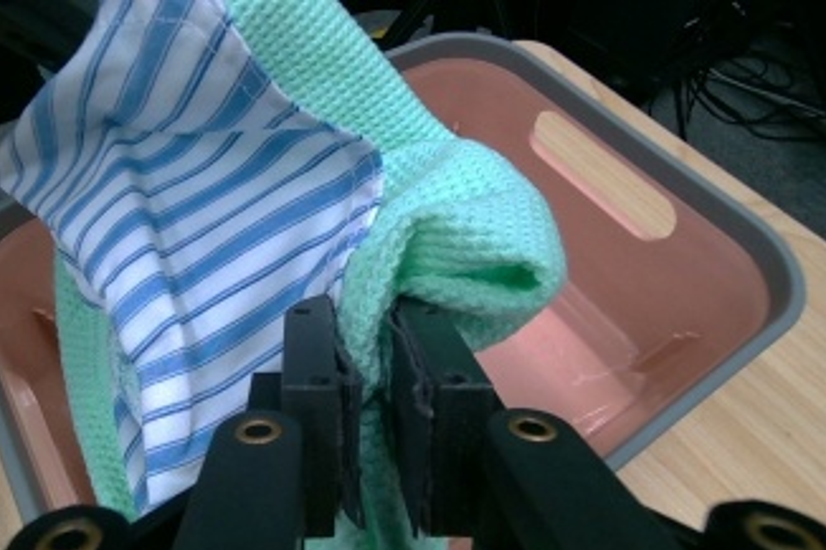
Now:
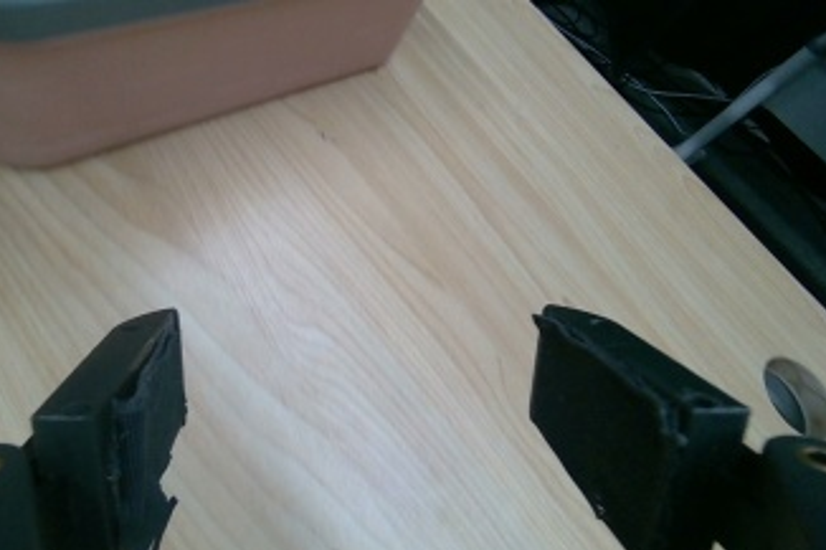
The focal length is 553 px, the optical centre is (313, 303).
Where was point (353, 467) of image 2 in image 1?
out of view
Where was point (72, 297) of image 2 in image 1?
out of view
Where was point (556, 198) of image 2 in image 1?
out of view
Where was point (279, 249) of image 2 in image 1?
out of view
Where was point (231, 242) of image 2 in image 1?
out of view
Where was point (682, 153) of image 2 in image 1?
out of view
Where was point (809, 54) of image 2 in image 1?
out of view
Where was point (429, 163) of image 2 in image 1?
out of view
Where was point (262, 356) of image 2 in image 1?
out of view
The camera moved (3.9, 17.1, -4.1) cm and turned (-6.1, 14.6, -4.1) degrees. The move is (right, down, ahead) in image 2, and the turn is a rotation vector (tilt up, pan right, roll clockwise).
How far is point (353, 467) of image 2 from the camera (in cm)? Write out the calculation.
Same point in image 1: out of view, so can't triangulate
Depth by eye ≈ 22.5 cm
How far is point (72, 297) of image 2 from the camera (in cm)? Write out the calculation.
Same point in image 1: out of view, so can't triangulate
Depth by eye ≈ 22.3 cm
